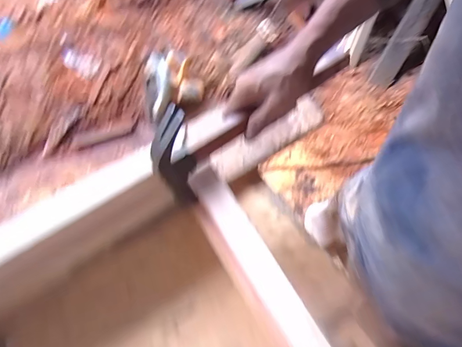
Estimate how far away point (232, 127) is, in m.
0.40
